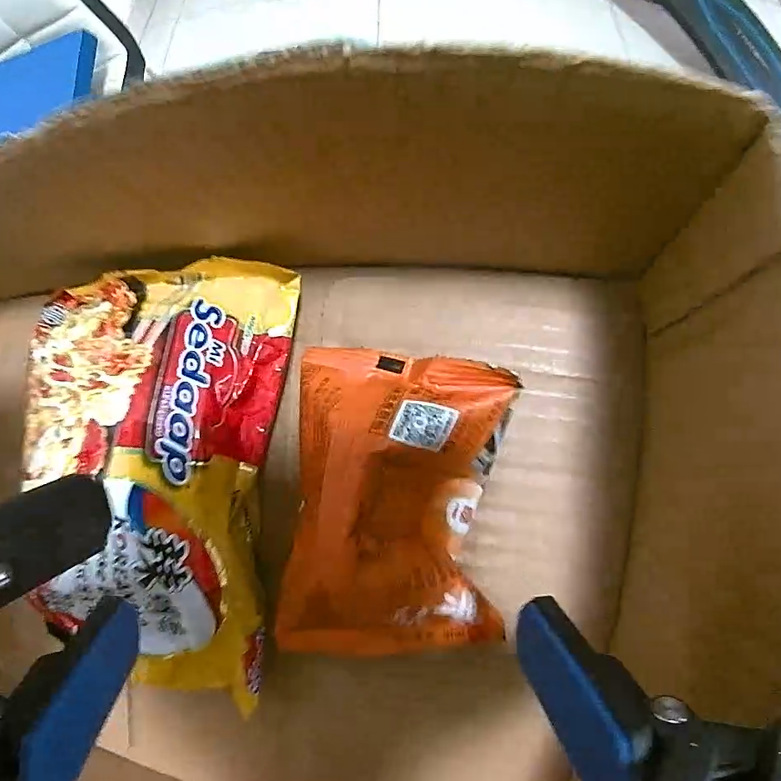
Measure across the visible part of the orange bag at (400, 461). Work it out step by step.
Actual span ≈ 9.3 cm
Endpoints: (387, 654), (408, 357)
Apparent span = sqrt((408 - 387)^2 + (654 - 357)^2) = 298 px
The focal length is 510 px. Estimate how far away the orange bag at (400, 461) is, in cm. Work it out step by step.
Distance from the camera = focal length * actual span / apparent span = 510 * 9.3 / 298 = 15.9 cm
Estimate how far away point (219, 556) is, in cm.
16.7
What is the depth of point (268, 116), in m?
0.09
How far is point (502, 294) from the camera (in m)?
0.16
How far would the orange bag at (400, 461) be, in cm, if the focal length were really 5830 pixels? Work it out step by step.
Distance from the camera = focal length * actual span / apparent span = 5830 * 9.3 / 298 = 181.9 cm
